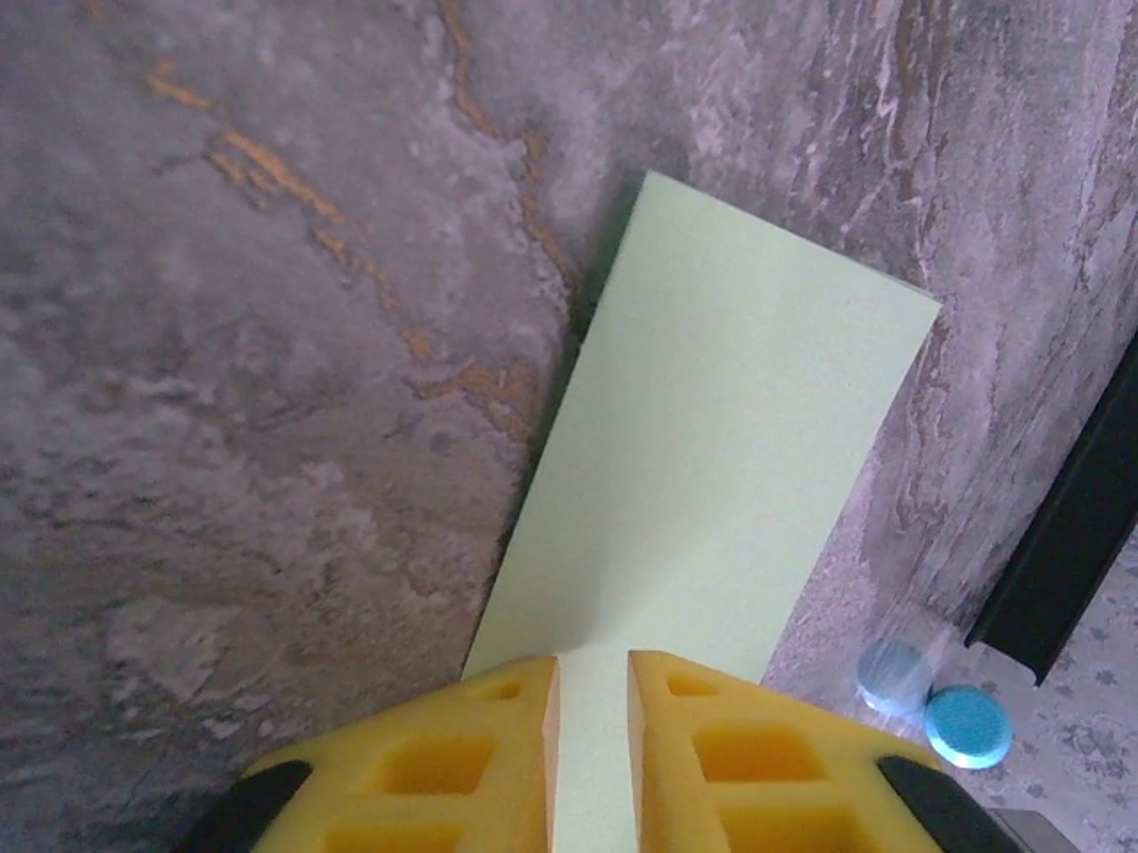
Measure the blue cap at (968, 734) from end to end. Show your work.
Physical size ≈ 4.4 cm
Opposite edges: (968, 686), (968, 768)
Apparent size = 768 - 686 = 82 px
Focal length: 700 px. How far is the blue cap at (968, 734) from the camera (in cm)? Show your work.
Depth = focal length * physical size / apparent size = 700 * 4.4 / 82 = 37.6 cm
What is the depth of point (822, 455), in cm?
9.0
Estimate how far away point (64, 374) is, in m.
0.04
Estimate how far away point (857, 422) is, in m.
0.09
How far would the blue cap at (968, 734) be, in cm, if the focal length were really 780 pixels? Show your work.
Depth = focal length * physical size / apparent size = 780 * 4.4 / 82 = 41.9 cm
